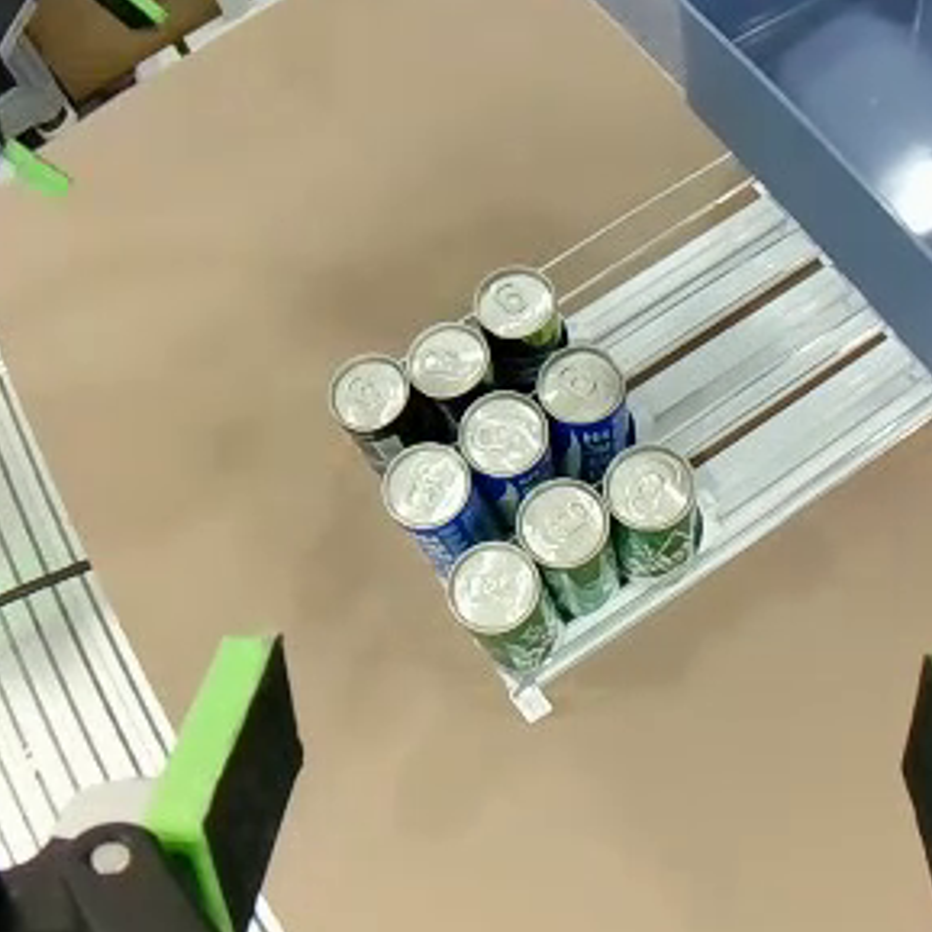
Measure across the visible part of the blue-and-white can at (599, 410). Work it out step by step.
Real size ≈ 4.5 cm
Edges: (551, 424), (626, 403)
Size in pixels = sqrt((626 - 551)^2 + (424 - 403)^2) = 78 px
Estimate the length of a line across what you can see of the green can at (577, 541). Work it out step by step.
Real size ≈ 4.5 cm
Edges: (541, 564), (609, 522)
Size in pixels = sqrt((609 - 541)^2 + (564 - 522)^2) = 80 px
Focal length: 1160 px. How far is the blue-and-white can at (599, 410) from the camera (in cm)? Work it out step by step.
Distance from the camera = focal length * real size / size in pixels = 1160 * 4.5 / 78 = 66.9 cm
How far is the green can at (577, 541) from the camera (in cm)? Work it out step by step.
Distance from the camera = focal length * real size / size in pixels = 1160 * 4.5 / 80 = 65.2 cm
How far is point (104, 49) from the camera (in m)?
2.13
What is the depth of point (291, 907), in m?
0.69
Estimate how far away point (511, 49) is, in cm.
98.0
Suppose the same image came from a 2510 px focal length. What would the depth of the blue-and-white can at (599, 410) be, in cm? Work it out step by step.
Distance from the camera = focal length * real size / size in pixels = 2510 * 4.5 / 78 = 144.8 cm
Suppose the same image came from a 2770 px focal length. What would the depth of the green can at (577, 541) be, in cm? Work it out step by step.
Distance from the camera = focal length * real size / size in pixels = 2770 * 4.5 / 80 = 155.8 cm
